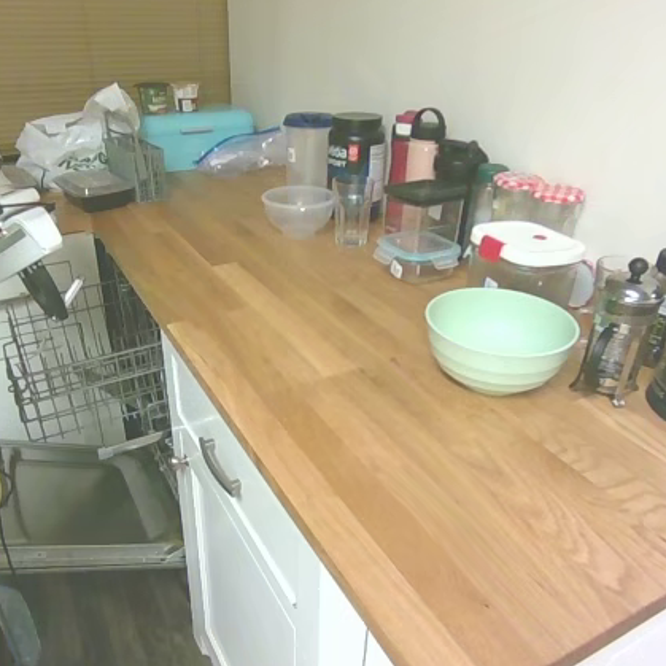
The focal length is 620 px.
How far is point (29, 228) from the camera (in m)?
0.940
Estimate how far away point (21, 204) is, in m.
0.950
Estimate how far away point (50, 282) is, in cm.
103.3
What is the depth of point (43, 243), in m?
0.950
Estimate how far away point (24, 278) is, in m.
1.036
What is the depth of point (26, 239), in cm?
96.5
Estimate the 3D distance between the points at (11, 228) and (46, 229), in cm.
6.4
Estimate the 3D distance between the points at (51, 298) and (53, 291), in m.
0.011
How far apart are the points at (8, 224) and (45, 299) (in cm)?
13.5
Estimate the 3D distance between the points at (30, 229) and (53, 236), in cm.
3.4
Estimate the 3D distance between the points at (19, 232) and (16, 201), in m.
0.052
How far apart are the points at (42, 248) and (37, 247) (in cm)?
1.0
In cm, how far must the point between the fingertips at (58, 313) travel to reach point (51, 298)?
3.2
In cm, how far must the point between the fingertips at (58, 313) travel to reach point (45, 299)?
3.4
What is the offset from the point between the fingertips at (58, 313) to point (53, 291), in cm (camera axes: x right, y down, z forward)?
-0.2, -3.7, -1.6
